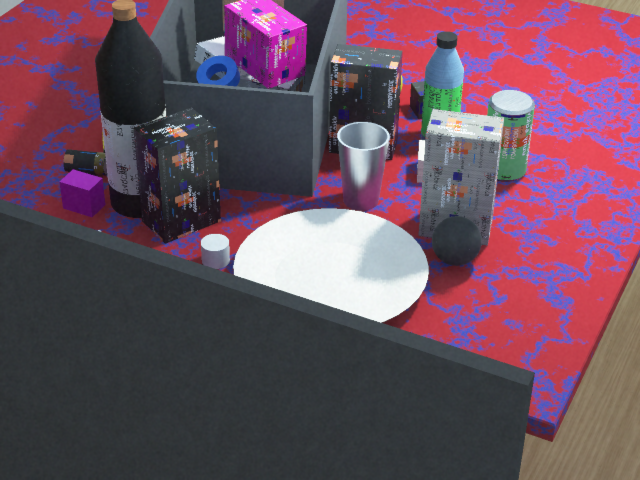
The distance from the camera to the box @ (178, 174) is 1.72 m.
The range from the camera to the cap @ (215, 251) is 1.71 m.
A straight line from the battery @ (85, 162) to the box @ (178, 174) would be 0.22 m long.
